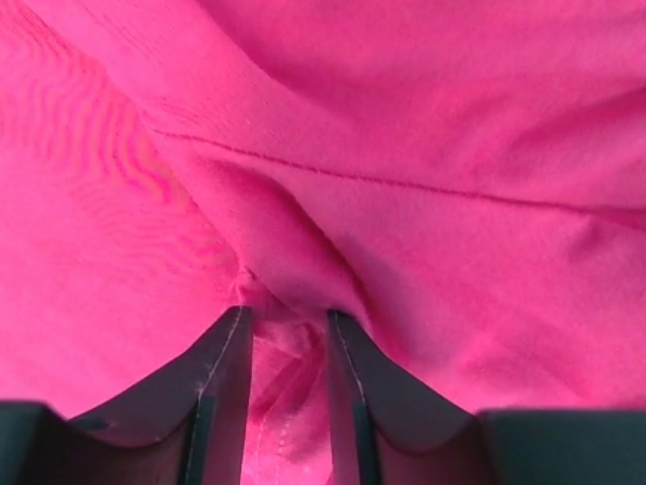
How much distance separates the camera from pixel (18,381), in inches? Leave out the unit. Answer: 7
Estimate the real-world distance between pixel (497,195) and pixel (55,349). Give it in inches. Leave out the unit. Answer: 5
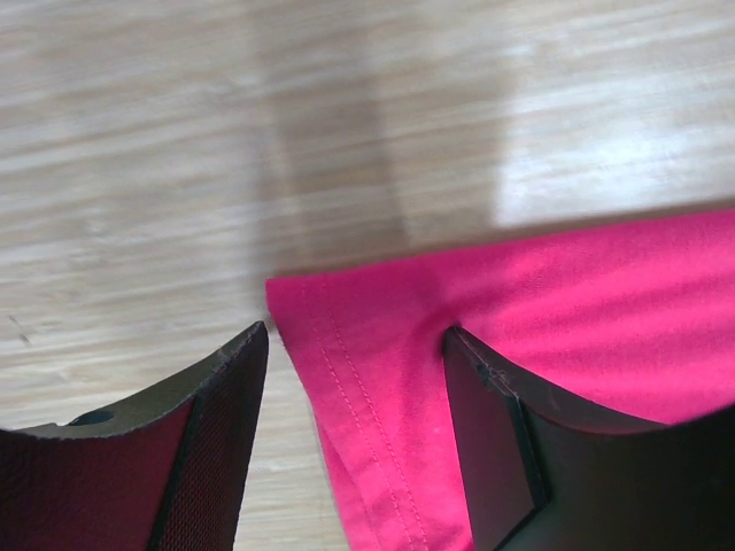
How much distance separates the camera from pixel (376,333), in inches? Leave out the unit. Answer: 6
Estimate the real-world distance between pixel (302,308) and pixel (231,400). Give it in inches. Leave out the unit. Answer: 2
